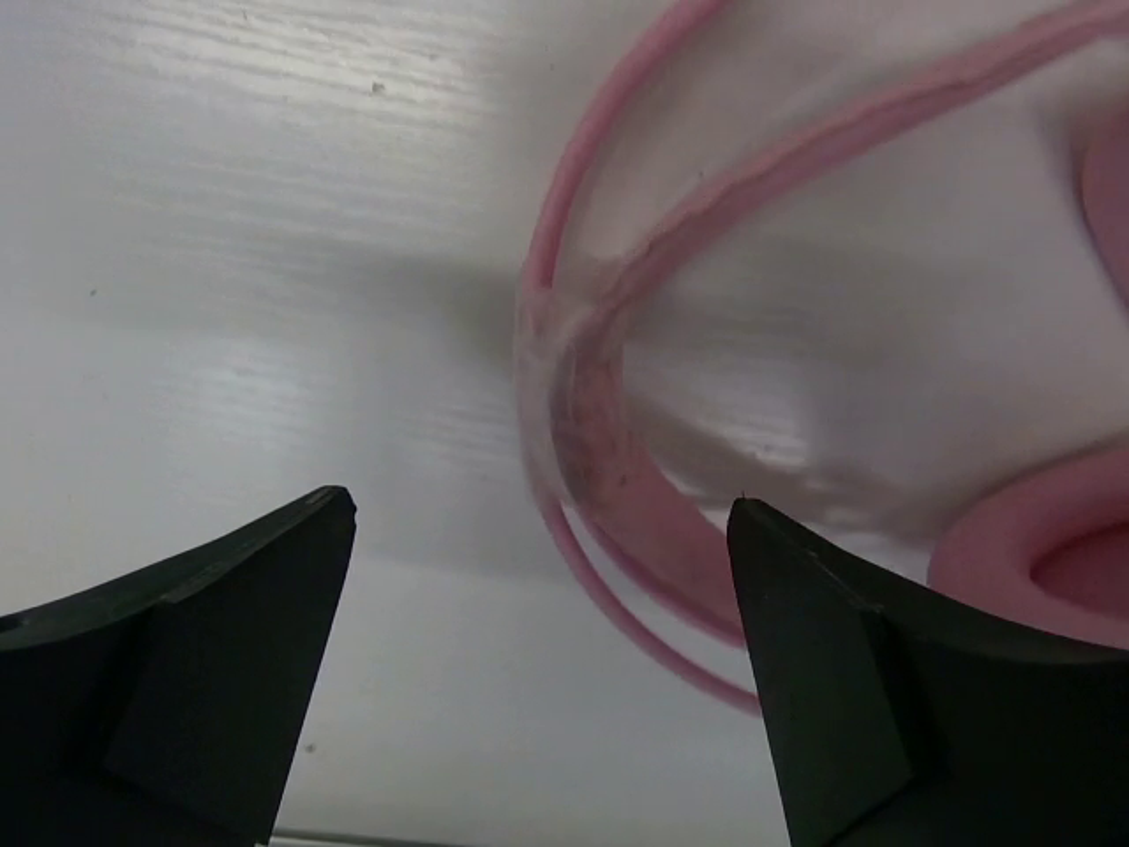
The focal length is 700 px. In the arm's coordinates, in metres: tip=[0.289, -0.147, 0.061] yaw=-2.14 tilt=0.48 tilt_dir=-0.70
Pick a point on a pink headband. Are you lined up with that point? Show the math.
Pink headband: pixel (590, 463)
Going straight down, the gripper lands at: (532, 418)
Gap right in the picture ~ 0.017 m
Gap up in the picture ~ -0.013 m
Picture right, in the arm's axes = (cos(yaw), sin(yaw)) = (cos(-2.14), sin(-2.14)) = (-0.539, -0.842)
Picture up, in the arm's axes = (-sin(yaw), cos(yaw)) = (0.842, -0.539)
Move = gap right * picture right + gap up * picture up = 0.017 * (-0.539, -0.842) + (-0.013) * (0.842, -0.539) = (-0.020, -0.007) m
Goal = tip + move = (0.289, -0.147) + (-0.020, -0.007) = (0.269, -0.154) m
Distance to move = sqrt((-0.020)**2 + (-0.007)**2) = 0.021 m
Lined up (within 0.02 m)? 0.021 >= 0.02, so no
